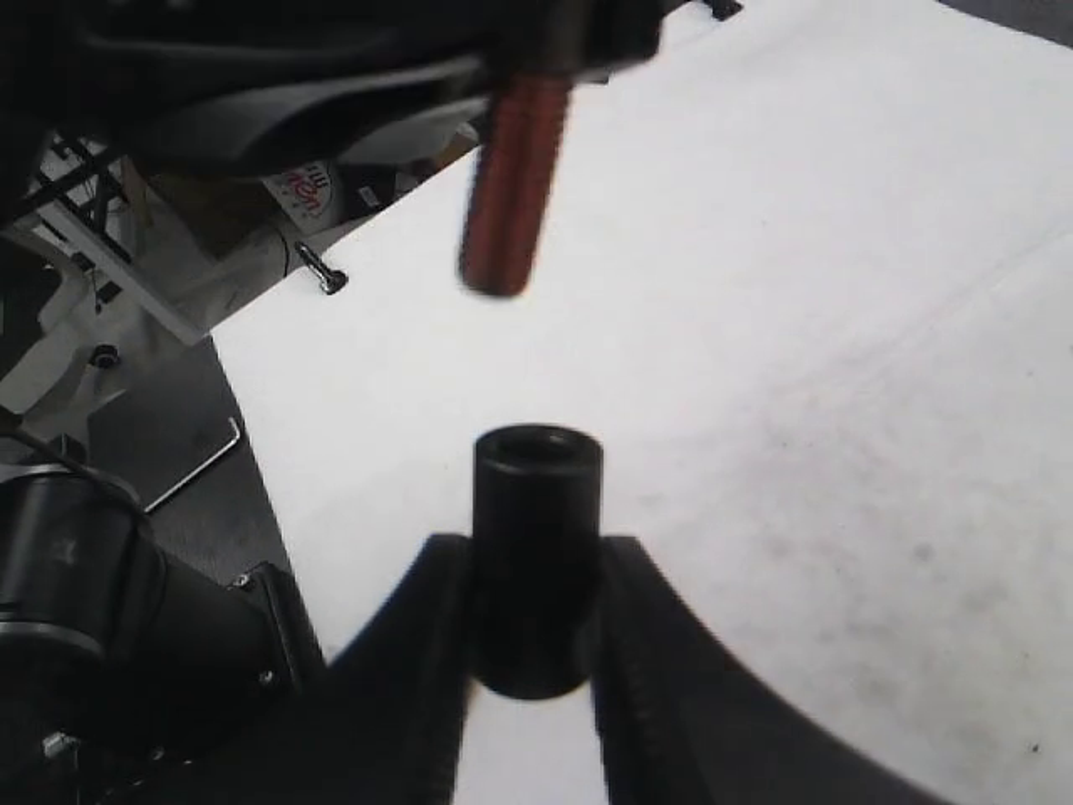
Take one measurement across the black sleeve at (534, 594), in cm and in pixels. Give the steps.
Real span ≈ 3.7 cm
Endpoints: (533, 700), (538, 425)
Apparent span = √((538 − 533)² + (700 − 425)²) = 275 px
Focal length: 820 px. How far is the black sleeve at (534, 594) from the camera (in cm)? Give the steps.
Depth = focal length × real span / apparent span = 820 × 3.7 / 275 = 11.0 cm
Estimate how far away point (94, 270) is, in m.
2.226
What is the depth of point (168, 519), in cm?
59.5
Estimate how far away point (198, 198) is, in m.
2.038
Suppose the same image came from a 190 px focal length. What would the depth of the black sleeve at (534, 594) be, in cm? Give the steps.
Depth = focal length × real span / apparent span = 190 × 3.7 / 275 = 2.6 cm
